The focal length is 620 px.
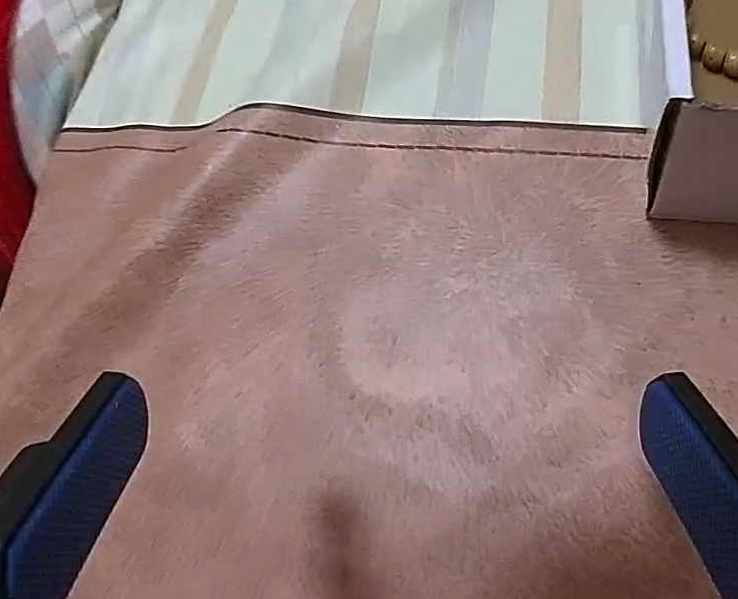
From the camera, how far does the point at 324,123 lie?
0.728ft

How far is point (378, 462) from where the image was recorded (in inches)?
7.30

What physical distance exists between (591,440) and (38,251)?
0.771 feet

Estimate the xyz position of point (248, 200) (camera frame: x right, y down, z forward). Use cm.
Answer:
(-4.4, -3.6, 22.2)

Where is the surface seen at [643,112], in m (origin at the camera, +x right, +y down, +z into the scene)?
(0.094, -0.062, 0.190)

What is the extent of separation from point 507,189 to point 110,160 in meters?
0.171

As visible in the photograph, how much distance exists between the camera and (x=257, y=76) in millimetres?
239

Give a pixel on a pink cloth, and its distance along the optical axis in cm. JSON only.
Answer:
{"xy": [437, 372], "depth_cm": 18.8}

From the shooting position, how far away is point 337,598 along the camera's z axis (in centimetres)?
17.7

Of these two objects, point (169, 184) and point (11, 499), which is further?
point (169, 184)

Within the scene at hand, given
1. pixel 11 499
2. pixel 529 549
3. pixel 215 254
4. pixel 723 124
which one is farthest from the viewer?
pixel 215 254

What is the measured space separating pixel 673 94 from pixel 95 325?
21.3cm

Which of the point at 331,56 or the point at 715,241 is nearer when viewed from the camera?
the point at 715,241

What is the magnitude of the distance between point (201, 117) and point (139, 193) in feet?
0.134

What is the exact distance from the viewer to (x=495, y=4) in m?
0.217

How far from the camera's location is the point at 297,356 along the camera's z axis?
20.2 centimetres

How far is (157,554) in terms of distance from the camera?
0.196 metres

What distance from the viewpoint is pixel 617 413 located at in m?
0.169
